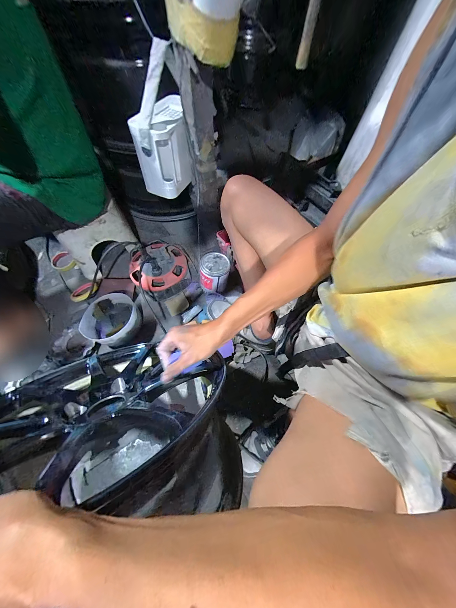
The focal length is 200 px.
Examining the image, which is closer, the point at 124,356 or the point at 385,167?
the point at 385,167

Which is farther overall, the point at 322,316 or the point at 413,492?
the point at 322,316

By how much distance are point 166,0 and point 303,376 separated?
2.370ft

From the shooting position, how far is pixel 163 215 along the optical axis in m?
0.896

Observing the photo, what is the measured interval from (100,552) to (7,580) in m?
0.047

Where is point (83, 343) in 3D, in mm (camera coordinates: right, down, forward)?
(-469, 128, 661)

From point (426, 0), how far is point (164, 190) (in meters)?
0.564

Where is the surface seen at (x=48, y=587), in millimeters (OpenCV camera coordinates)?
(-98, 155, 111)

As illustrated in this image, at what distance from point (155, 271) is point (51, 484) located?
580 millimetres

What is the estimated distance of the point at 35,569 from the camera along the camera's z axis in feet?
0.376

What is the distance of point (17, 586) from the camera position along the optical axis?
112 mm

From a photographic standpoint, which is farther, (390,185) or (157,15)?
(157,15)

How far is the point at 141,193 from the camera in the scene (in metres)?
0.834

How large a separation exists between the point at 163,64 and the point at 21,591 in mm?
689

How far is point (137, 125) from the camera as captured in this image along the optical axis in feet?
1.421

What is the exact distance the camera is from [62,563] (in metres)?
0.116

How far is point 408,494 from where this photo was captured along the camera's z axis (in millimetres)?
217

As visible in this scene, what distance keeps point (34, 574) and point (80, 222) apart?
26.69 inches

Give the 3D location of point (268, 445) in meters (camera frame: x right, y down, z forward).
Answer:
(0.103, 0.357, 0.513)

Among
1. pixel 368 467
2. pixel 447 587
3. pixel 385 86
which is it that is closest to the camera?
pixel 447 587

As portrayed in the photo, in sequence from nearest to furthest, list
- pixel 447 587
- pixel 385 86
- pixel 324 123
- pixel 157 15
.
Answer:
1. pixel 447 587
2. pixel 157 15
3. pixel 385 86
4. pixel 324 123

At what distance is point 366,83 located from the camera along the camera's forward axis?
821mm

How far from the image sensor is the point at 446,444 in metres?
0.264
